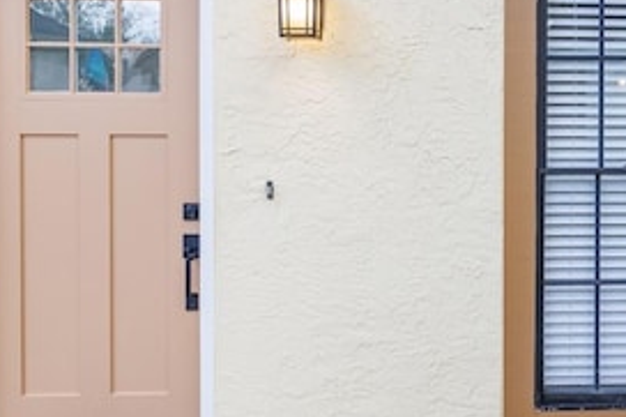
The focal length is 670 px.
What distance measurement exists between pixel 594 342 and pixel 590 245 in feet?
1.50

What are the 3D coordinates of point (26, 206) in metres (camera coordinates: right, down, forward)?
(-1.24, -0.04, 3.37)

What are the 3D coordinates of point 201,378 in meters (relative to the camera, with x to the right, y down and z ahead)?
(-0.46, 0.74, 3.32)

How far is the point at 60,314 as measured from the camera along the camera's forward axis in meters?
3.44

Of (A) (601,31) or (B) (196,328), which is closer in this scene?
(A) (601,31)

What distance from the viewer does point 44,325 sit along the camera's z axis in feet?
11.3

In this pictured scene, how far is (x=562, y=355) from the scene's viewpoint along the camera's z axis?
10.2 feet

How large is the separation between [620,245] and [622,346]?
1.57 ft

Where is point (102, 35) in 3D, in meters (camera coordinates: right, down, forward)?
(-0.92, -0.80, 3.19)

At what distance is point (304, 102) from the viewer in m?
3.00

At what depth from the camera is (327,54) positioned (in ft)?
9.68

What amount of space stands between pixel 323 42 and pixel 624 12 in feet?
4.58

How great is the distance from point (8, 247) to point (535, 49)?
2.54m

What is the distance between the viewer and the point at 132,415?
3456mm

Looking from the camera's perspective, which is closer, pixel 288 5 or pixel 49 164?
pixel 288 5

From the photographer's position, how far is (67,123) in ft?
10.7

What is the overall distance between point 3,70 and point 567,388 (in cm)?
296

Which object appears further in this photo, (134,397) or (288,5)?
(134,397)

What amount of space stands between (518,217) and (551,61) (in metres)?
0.74

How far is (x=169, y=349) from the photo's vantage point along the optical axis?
339cm

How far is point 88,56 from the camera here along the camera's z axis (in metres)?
3.21
